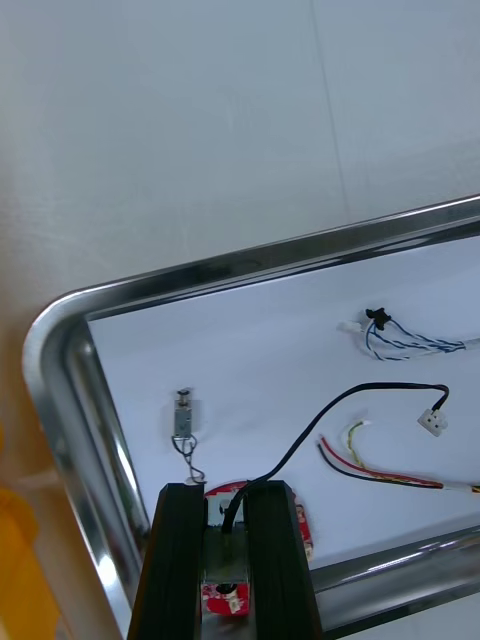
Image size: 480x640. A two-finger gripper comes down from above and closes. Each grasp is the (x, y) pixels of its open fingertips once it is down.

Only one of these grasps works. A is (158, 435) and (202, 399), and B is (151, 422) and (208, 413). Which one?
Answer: B

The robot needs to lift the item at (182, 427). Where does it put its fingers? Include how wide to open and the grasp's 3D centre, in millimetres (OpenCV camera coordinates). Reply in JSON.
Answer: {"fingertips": [[154, 414], [212, 418]], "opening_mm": 34, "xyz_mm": [-28, 64, 234]}

